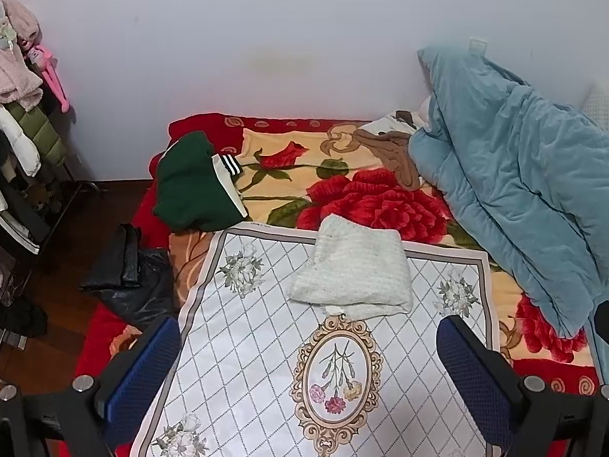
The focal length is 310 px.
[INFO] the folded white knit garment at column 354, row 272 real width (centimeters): 26.0
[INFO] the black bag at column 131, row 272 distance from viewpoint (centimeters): 70.8
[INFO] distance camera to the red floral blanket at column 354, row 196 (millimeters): 982
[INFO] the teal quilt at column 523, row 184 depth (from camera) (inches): 29.1
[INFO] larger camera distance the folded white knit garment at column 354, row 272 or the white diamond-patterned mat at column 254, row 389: folded white knit garment
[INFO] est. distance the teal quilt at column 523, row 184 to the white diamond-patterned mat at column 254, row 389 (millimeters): 898
